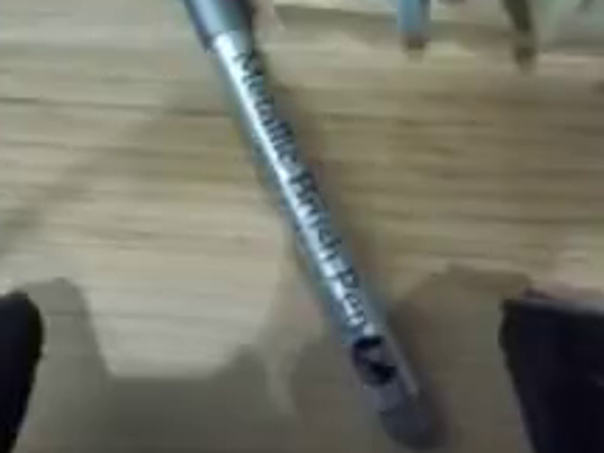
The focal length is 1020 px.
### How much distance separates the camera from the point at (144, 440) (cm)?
22.8

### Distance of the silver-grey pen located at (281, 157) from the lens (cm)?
22.6

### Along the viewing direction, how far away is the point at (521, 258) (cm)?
23.4

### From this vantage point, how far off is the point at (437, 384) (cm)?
23.1

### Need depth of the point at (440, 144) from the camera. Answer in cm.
23.5

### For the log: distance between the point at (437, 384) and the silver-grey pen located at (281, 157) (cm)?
6.2

